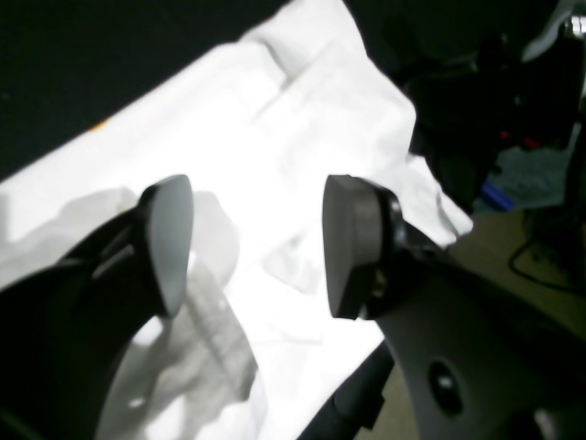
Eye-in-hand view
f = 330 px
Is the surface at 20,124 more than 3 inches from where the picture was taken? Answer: yep
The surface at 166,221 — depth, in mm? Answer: about 88 millimeters
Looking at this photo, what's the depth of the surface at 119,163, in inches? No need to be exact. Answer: about 6 inches
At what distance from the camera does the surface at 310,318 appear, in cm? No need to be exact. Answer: about 20 centimeters
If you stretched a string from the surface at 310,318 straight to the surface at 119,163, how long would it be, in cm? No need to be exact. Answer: about 14 centimeters
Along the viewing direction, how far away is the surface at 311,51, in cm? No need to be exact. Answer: about 23 centimeters
